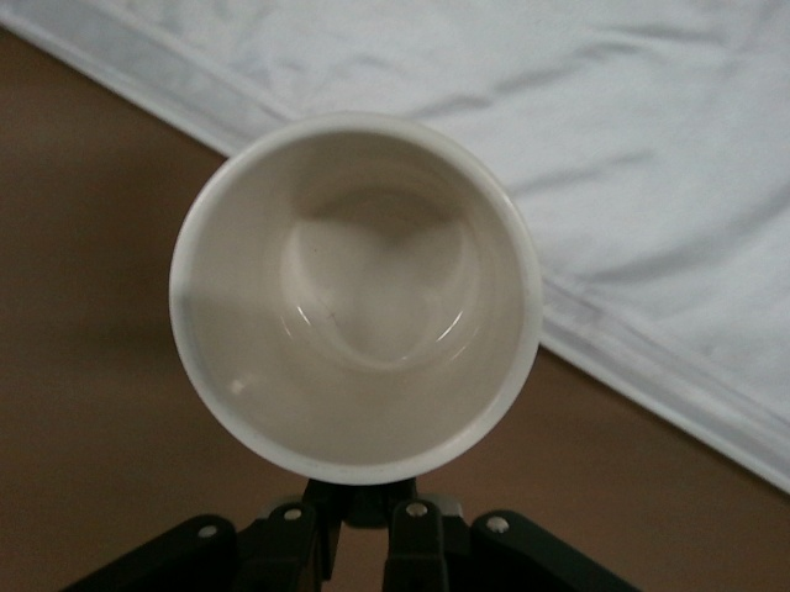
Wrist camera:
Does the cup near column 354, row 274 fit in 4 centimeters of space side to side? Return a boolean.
false
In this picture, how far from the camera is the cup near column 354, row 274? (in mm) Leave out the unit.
208
